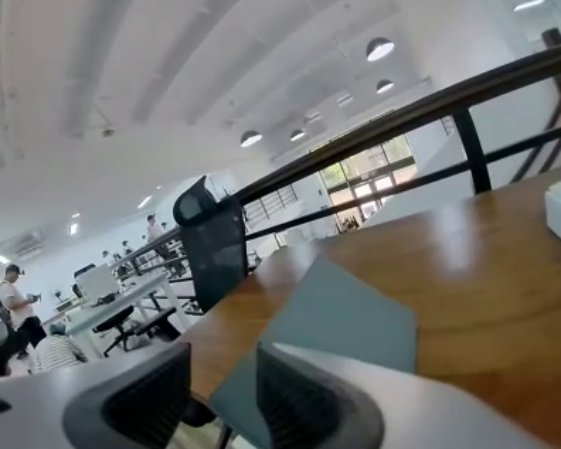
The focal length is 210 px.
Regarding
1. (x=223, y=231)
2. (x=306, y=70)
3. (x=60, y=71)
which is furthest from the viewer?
(x=306, y=70)

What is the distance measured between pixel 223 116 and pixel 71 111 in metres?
3.51

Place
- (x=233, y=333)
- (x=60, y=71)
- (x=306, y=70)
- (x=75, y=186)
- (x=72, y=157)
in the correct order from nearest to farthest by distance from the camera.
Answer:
(x=233, y=333)
(x=60, y=71)
(x=72, y=157)
(x=75, y=186)
(x=306, y=70)

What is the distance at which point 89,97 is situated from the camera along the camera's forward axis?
2147 millimetres

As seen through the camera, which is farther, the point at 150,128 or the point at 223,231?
the point at 150,128

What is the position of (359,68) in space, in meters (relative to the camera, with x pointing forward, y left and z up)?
(4.315, -1.912, 3.439)

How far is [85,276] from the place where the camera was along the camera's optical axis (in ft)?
3.60

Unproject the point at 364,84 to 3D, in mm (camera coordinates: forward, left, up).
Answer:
(4682, -2129, 3279)

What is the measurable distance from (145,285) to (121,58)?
3.16m

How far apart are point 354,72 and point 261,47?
2217mm

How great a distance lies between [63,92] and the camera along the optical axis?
1.71m

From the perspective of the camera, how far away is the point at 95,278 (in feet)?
3.78

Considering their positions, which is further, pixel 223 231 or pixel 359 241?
pixel 223 231

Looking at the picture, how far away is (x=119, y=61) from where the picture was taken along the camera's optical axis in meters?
2.05

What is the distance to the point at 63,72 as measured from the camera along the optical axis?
1.49m

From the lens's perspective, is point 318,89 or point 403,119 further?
point 318,89

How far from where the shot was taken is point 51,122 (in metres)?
1.90

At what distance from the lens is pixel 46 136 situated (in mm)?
1992

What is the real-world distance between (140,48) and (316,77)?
3.72 m

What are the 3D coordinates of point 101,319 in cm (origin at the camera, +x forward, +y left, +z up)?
(93.9, 107.9, -59.6)

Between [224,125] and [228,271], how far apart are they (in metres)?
5.37

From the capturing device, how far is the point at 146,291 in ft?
4.03

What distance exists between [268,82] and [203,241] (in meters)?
4.85
